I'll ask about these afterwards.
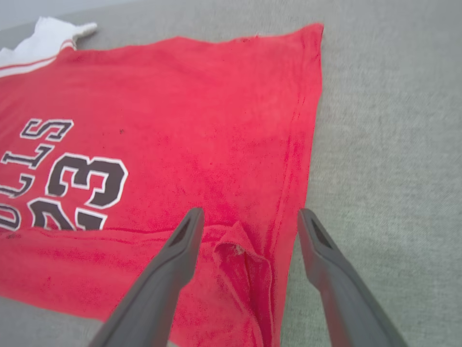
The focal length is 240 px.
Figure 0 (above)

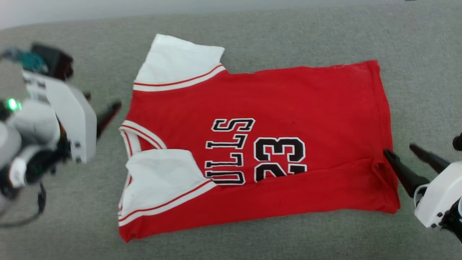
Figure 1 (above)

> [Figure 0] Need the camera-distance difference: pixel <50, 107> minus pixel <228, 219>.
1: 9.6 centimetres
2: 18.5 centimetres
1: 9.6 centimetres
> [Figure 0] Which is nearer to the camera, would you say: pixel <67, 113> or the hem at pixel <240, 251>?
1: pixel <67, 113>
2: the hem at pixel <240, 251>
2: the hem at pixel <240, 251>
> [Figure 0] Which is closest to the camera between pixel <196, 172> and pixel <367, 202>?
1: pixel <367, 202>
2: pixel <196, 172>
1: pixel <367, 202>
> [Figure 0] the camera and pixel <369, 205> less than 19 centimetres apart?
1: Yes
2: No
1: Yes
